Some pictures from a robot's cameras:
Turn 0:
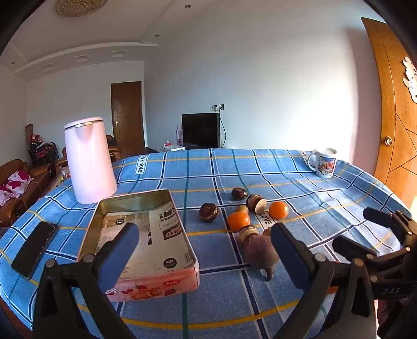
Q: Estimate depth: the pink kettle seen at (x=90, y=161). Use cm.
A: It's roughly 32.0 centimetres from the lens.
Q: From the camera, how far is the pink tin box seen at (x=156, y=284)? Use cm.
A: 13.3 centimetres, roughly.
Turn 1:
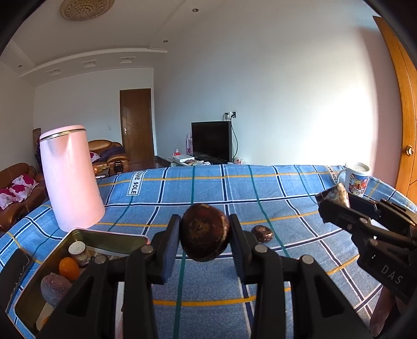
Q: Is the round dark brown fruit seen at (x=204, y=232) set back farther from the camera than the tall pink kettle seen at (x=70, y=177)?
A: no
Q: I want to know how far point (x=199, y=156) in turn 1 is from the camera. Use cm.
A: Approximately 215.5 centimetres.
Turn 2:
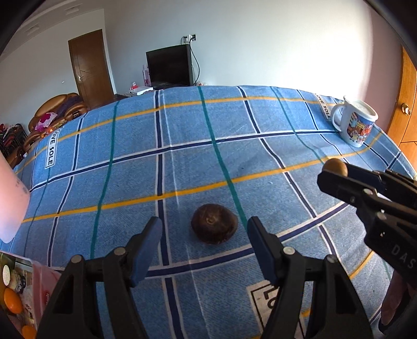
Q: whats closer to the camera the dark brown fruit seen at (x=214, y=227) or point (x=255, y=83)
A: The dark brown fruit seen at (x=214, y=227), I think.
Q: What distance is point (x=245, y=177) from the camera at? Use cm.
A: Its depth is about 18.2 centimetres.
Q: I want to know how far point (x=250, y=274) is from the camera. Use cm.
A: That's 10.8 centimetres.
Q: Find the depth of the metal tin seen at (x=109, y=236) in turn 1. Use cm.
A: Roughly 19.3 centimetres from the viewpoint.
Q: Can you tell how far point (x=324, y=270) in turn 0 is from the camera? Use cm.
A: 4.8 centimetres, roughly.
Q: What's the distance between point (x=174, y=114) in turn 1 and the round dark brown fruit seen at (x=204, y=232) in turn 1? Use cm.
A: About 322.7 centimetres.
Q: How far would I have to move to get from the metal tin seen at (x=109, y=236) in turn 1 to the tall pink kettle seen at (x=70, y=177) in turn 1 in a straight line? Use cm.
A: Around 15.5 centimetres, point to point.
